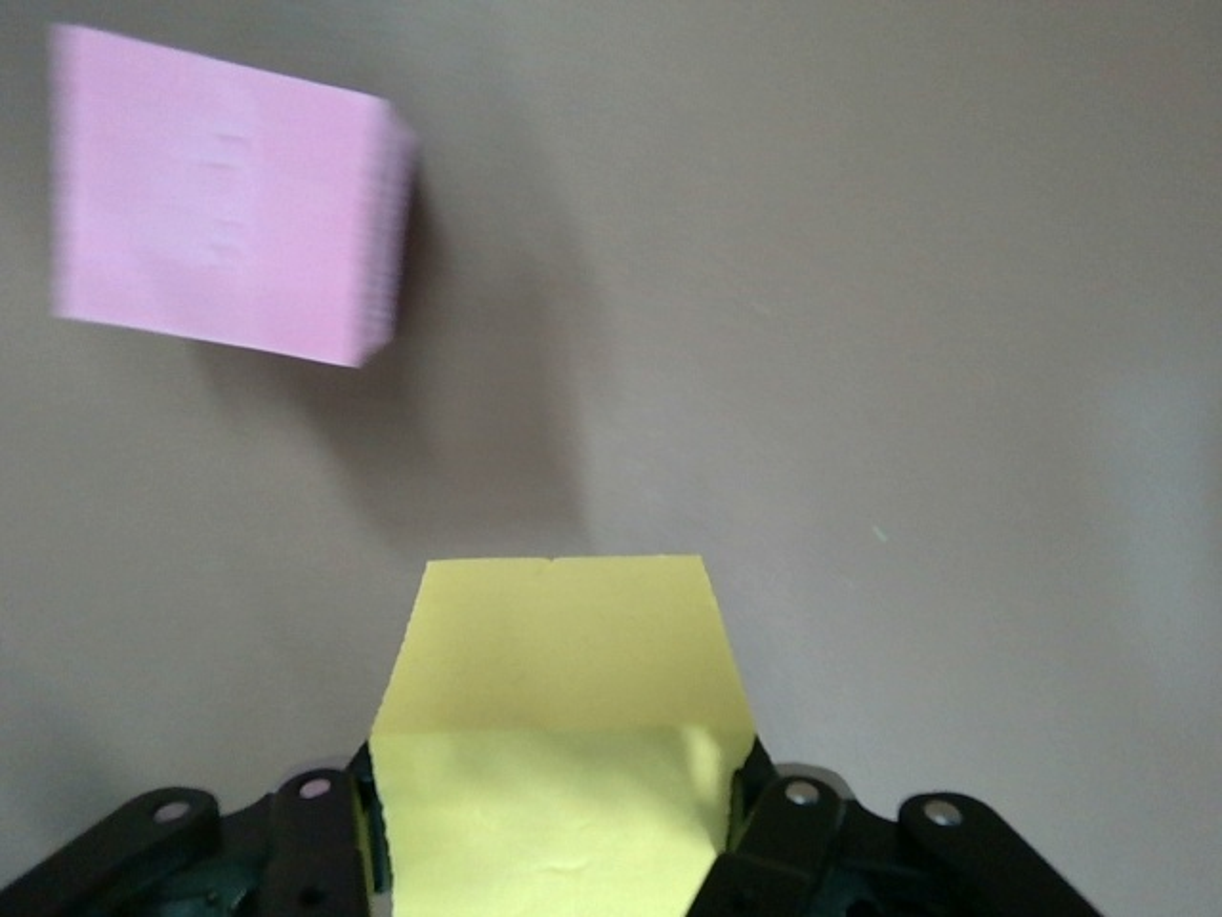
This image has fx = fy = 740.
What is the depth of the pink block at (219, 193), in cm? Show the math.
Physical size ≈ 5.9 cm
Edges: (195, 337), (242, 66)
Size in pixels = √((242 − 195)² + (337 − 66)²) = 275 px
Distance = focal length × physical size / size in pixels = 740 × 5.9 / 275 = 15.9 cm
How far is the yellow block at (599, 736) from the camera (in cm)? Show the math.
Physical size ≈ 5.8 cm
Edges: (371, 736), (753, 736)
Size in pixels = 753 − 371 = 382 px
Distance = focal length × physical size / size in pixels = 740 × 5.8 / 382 = 11.2 cm
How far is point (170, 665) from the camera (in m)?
0.250
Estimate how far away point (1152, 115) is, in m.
0.248
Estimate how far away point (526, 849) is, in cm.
11.5
